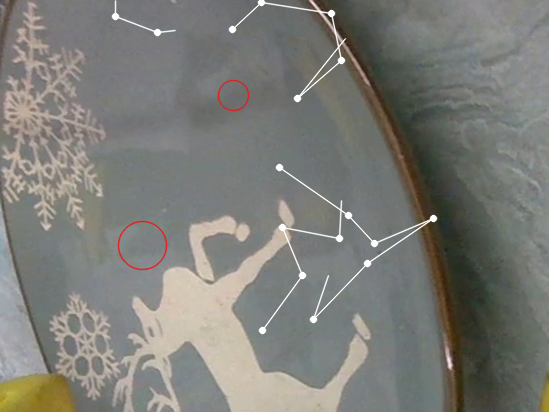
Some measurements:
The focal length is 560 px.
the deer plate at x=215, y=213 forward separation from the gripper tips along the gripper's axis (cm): 7.1
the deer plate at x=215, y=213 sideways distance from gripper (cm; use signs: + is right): -2.5
